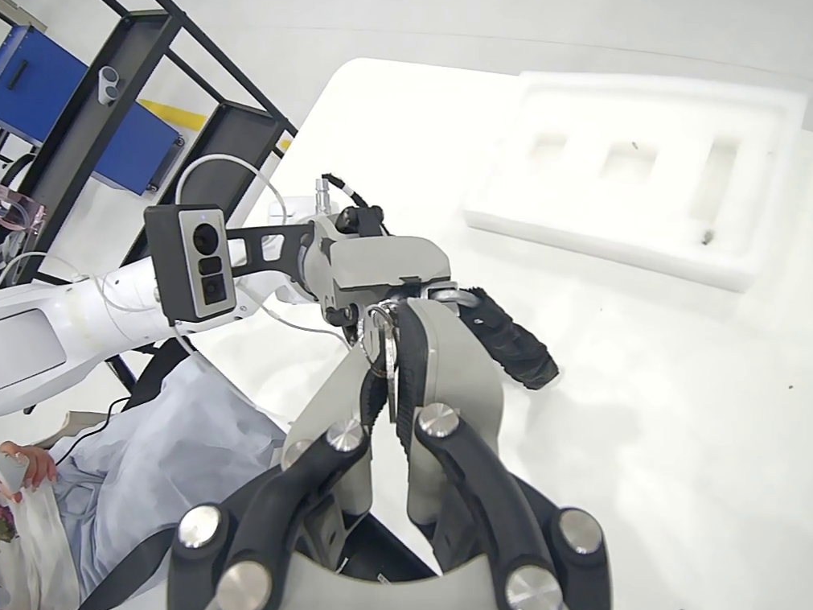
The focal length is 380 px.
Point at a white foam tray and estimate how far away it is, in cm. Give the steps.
Pixel: (642, 171)
Opposite edges: (505, 128), (780, 195)
Apparent size = sqrt((780 - 505)^2 + (195 - 128)^2) = 283 px
Real size: about 29.8 cm
Distance = focal length * real size / apparent size = 380 * 29.8 / 283 = 40.0 cm
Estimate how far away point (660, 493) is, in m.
0.35
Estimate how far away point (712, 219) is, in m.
0.35
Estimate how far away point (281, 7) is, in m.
2.00
